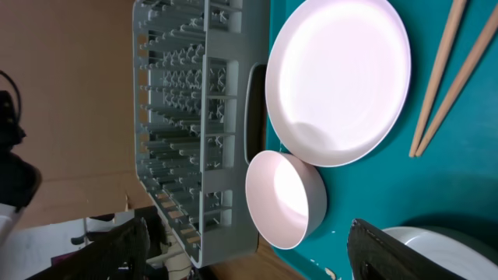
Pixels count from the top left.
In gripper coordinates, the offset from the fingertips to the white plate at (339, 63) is ten centimetres right, three centimetres up and twenty-one centimetres forward.
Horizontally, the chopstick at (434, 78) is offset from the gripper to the right.
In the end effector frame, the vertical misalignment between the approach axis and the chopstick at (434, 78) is three centimetres up.
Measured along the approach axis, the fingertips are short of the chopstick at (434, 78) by thirteen centimetres.
